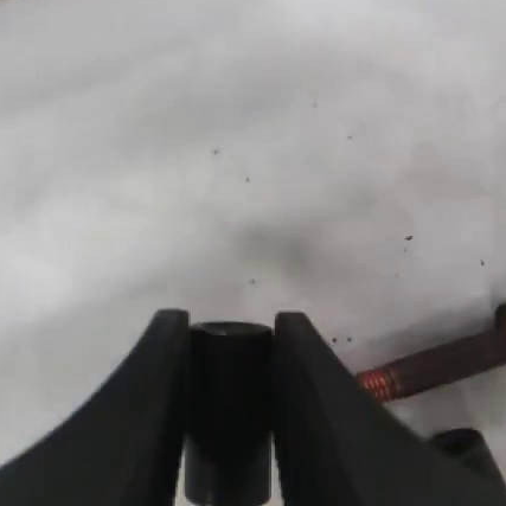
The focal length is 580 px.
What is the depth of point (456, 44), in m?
0.176
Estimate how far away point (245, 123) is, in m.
0.169
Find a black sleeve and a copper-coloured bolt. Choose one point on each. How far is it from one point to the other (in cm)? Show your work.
Black sleeve: at (229, 412), depth ≈ 10.8 cm
Copper-coloured bolt: at (462, 358), depth ≈ 16.0 cm
Difference in the image plane ≈ 6.4 cm
Depth difference = 16.0 - 10.8 = 5.2 cm
Total distance = sqrt(difference in the image plane^2 + depth difference^2) = sqrt(6.4^2 + 5.2^2) = 8.2 cm
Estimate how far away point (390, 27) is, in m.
0.174
